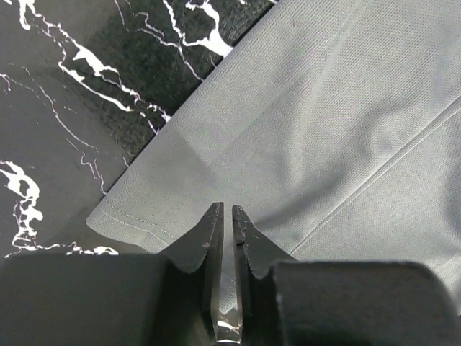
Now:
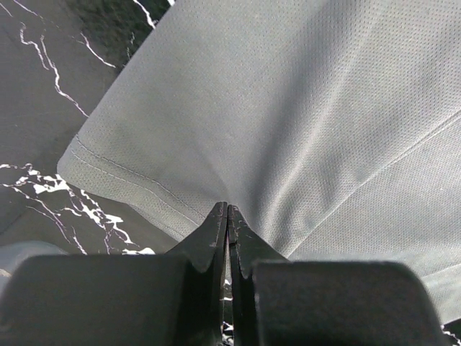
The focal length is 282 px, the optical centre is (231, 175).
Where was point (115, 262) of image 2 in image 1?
on the gripper
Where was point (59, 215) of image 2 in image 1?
hidden
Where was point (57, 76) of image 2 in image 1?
[102, 182]
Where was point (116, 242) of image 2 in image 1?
hidden
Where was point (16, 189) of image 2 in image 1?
hidden
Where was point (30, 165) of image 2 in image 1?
[75, 243]
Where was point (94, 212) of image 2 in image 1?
hidden
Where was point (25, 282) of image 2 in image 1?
on the gripper
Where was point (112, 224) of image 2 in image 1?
hidden
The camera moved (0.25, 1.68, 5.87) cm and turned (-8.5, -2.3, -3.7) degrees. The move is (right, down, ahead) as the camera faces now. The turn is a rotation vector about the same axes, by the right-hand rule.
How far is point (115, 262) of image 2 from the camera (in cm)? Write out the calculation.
Same point in image 1: it moves with the camera, so can't triangulate
Depth by eye ~ 3.4 cm
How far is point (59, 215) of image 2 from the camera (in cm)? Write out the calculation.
Same point in image 1: hidden, so can't triangulate
Depth by eye ~ 16.7 cm
